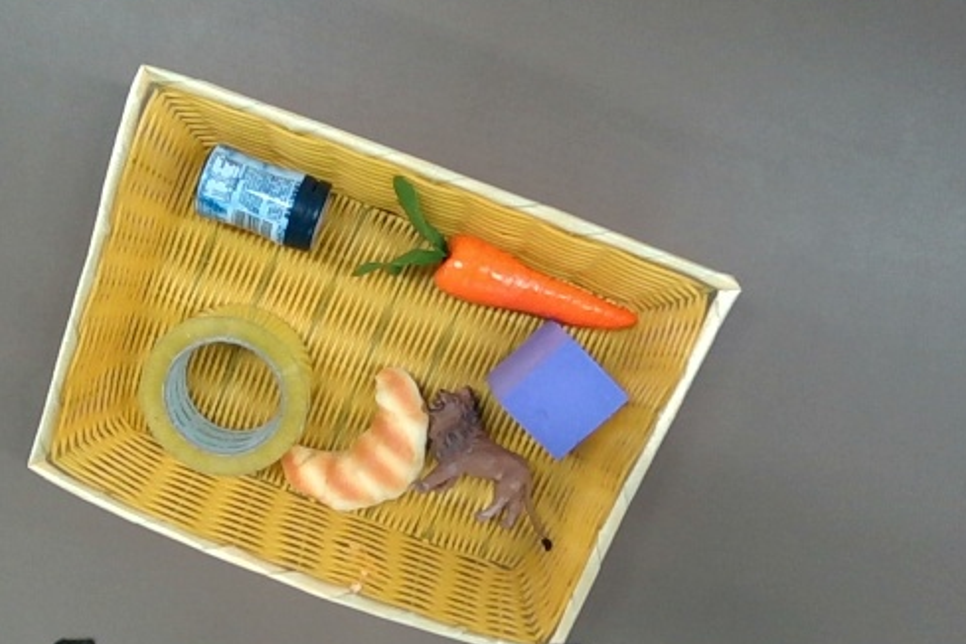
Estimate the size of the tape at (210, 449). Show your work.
Real span ≈ 11.3 cm
Edges: (147, 420), (308, 366)
Span in the image = √((308 - 147)² + (420 - 366)²) = 170 px
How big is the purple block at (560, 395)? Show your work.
Real span ≈ 7.3 cm
Edges: (516, 351), (595, 430)
Span in the image = √((595 - 516)² + (430 - 351)²) = 112 px
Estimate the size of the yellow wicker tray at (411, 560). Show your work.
Real span ≈ 38.1 cm
Edges: (84, 273), (641, 477)
Span in the image = √((641 - 84)² + (477 - 273)²) = 593 px
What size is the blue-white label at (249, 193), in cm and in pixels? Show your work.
Real span ≈ 5.9 cm
Edges: (203, 176), (292, 209)
Span in the image = √((292 - 203)² + (209 - 176)²) = 95 px
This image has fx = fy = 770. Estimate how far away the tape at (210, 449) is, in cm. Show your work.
Distance = focal length × real span / span in the image = 770 × 11.3 / 170 = 51.2 cm
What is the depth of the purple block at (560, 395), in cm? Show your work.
Distance = focal length × real span / span in the image = 770 × 7.3 / 112 = 50.2 cm
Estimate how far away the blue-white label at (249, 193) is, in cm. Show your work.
Distance = focal length × real span / span in the image = 770 × 5.9 / 95 = 47.8 cm
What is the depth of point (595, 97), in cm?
50.5
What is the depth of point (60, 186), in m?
0.533
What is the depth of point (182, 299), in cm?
54.3
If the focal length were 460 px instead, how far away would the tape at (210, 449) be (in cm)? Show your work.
Distance = focal length × real span / span in the image = 460 × 11.3 / 170 = 30.6 cm
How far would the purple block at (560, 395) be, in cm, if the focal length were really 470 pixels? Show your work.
Distance = focal length × real span / span in the image = 470 × 7.3 / 112 = 30.6 cm
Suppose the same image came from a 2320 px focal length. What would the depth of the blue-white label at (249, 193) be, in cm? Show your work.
Distance = focal length × real span / span in the image = 2320 × 5.9 / 95 = 144.1 cm
